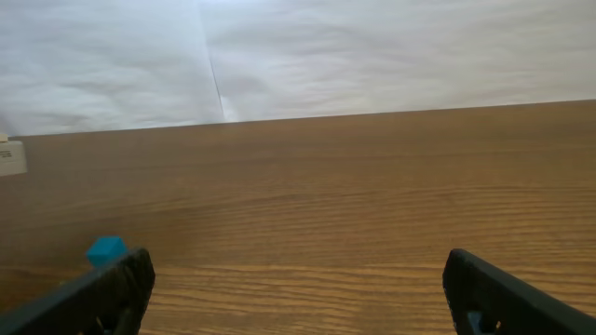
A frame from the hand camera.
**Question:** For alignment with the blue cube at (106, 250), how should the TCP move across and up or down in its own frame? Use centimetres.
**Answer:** 21.1 left, 15.9 down

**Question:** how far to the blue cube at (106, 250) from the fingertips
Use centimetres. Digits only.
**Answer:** 31.5

